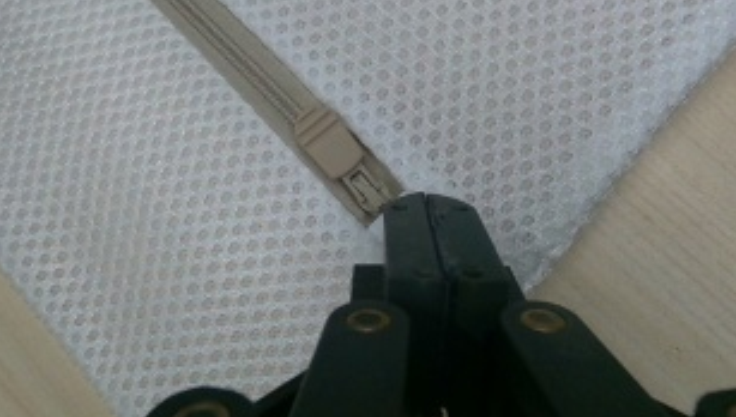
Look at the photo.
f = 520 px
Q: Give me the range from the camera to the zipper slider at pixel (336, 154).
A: 12.2 centimeters.
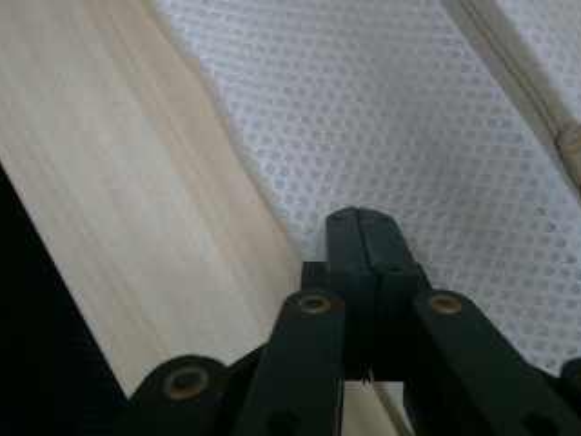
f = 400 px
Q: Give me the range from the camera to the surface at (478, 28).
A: 11.3 centimeters.
